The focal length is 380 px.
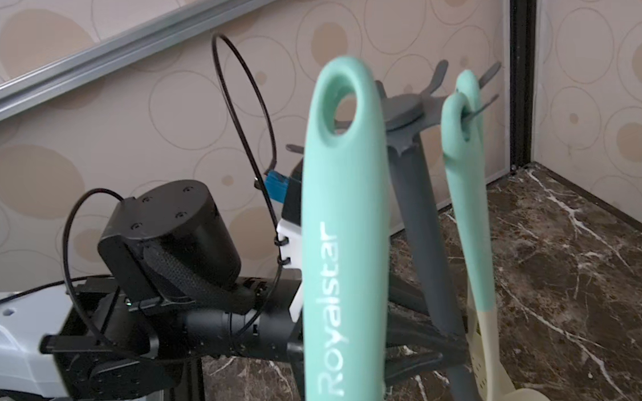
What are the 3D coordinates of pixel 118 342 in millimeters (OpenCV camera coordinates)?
(-137, 92, 261)

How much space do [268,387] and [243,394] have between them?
0.133 ft

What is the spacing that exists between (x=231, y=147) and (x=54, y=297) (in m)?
0.371

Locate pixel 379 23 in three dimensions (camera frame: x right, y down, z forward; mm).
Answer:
(91, -246, 608)

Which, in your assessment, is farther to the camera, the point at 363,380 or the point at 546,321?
the point at 546,321

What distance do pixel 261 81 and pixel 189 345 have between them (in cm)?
40.8

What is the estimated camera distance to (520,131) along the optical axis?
2.480 ft

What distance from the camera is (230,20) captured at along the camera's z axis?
54.7cm

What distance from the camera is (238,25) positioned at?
0.553 m

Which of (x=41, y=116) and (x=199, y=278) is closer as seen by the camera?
(x=199, y=278)

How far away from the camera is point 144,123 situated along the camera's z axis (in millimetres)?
568

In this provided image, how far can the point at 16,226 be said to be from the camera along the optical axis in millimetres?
573

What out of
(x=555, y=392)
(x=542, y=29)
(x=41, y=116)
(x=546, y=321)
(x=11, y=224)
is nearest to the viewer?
(x=555, y=392)

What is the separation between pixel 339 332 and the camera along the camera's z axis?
7.6cm

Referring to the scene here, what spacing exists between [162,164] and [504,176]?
0.641m

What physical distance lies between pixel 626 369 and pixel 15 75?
0.797 metres

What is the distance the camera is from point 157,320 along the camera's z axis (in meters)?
0.261

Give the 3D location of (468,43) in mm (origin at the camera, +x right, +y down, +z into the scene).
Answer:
(253, -245, 670)

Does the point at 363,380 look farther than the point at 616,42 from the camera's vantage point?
No

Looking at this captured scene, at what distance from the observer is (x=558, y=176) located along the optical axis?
2.341 feet

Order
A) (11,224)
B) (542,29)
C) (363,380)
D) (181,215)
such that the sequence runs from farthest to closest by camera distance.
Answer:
(542,29), (11,224), (181,215), (363,380)

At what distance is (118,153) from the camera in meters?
0.574

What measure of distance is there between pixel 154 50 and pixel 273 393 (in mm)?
459
